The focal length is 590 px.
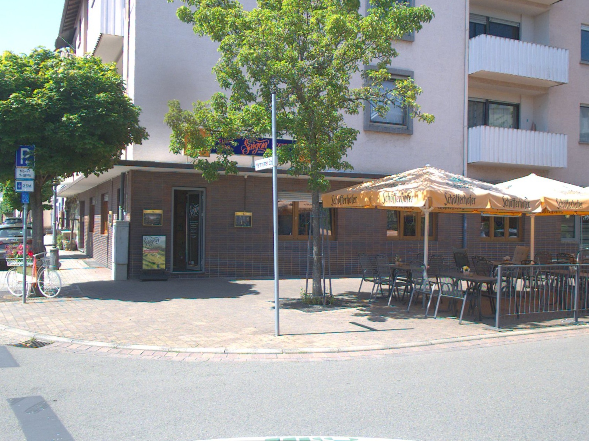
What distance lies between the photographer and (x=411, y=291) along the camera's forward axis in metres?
12.5

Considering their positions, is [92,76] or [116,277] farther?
[116,277]

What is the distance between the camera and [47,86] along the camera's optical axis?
11.7 meters

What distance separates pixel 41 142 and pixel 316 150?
5.50m

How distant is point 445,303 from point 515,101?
12.0 meters

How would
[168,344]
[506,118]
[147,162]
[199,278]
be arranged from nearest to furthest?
[168,344] < [147,162] < [199,278] < [506,118]

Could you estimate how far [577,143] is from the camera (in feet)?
72.1

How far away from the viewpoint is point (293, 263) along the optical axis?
17.2 m

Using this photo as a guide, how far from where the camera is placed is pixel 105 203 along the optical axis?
2109 cm

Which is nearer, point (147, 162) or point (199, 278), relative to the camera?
point (147, 162)

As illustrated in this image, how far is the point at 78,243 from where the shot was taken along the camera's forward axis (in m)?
29.6

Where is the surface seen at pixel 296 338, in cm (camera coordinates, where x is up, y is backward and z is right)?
(-166, -876, 4)

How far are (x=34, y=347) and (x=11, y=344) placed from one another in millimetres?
561

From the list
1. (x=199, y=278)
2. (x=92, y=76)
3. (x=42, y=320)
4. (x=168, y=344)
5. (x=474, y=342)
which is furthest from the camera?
(x=199, y=278)

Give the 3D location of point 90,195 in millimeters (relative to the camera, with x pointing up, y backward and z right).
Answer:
(992, -24555, -8496)

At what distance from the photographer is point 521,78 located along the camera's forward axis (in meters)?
20.3

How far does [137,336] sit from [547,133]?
16.6 metres

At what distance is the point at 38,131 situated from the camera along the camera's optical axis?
11487 millimetres

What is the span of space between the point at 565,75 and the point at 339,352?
54.7 ft

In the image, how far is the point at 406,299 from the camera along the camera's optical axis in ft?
42.3

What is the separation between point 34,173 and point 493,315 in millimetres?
9116

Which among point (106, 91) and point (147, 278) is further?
point (147, 278)

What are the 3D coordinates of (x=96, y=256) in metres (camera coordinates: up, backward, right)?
(-1.32, -22.52, -7.56)
